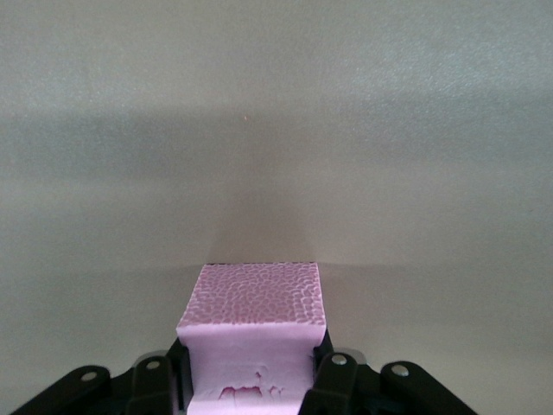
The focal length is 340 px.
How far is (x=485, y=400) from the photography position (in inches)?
7.90

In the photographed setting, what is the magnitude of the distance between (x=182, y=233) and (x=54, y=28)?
0.111 meters

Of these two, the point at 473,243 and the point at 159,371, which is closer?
the point at 159,371

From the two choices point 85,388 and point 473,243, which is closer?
point 85,388

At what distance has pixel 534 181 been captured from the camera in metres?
0.163

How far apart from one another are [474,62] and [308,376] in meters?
0.152

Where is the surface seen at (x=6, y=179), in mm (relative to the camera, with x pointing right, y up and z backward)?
(-140, 15, -171)

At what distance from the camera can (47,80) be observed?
0.157 m

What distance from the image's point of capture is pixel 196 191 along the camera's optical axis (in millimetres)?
169

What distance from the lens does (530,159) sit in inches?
6.31

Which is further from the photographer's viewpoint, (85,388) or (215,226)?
(215,226)

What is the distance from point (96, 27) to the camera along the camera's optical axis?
15.0cm

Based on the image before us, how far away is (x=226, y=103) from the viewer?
157mm

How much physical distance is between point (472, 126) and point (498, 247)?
6.6 centimetres

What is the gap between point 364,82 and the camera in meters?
0.153

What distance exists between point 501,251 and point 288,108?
133mm

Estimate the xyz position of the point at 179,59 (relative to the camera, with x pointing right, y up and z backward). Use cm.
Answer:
(-4.6, 6.9, -15.2)

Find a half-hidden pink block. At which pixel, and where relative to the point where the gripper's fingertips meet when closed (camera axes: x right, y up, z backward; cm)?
(253,323), offset (0.1, 1.7, 3.8)
